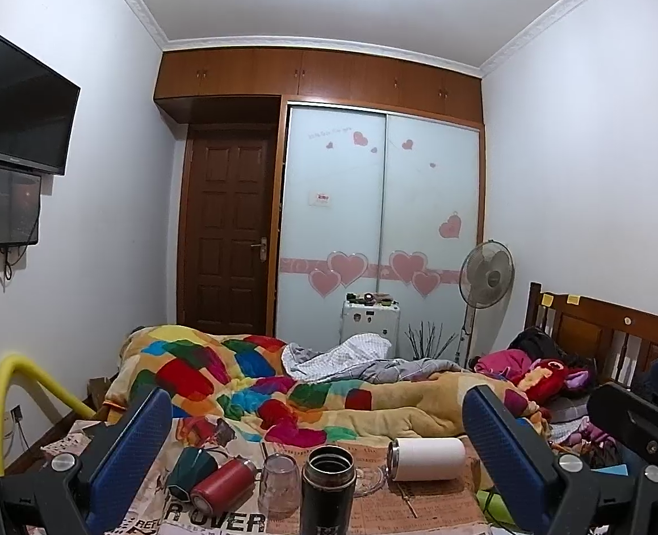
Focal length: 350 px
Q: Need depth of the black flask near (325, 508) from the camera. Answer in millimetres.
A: 324
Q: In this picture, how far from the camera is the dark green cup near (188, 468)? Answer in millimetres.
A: 479
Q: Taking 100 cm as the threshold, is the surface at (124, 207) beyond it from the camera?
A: Yes
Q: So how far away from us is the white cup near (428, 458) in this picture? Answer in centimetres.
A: 53.9
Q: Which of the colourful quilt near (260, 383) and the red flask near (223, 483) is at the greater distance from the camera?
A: colourful quilt
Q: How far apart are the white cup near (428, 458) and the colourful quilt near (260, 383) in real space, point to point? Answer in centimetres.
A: 73.9
